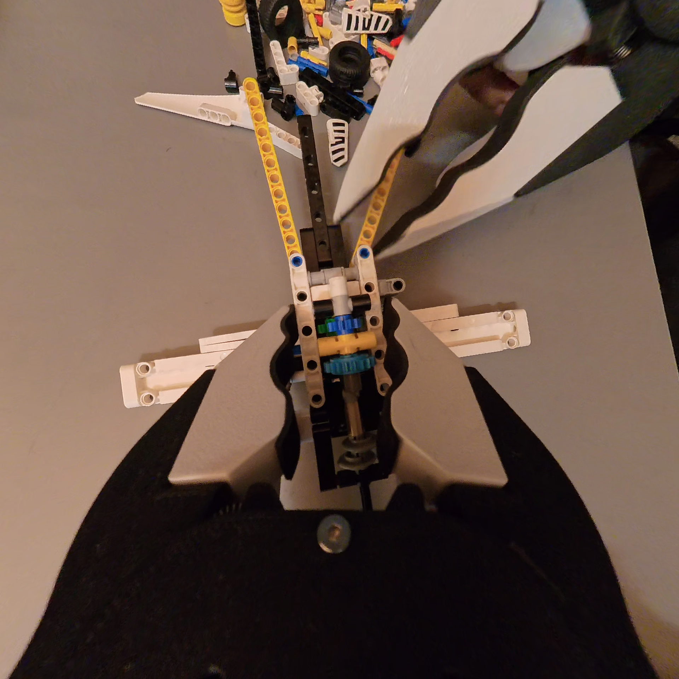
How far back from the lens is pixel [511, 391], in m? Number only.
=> 0.177
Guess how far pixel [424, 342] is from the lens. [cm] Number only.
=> 10.5
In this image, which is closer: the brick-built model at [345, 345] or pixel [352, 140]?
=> brick-built model at [345, 345]
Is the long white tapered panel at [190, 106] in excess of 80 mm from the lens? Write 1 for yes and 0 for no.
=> 1
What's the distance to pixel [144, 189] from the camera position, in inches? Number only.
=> 7.4
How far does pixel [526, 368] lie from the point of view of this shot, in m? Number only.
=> 0.180
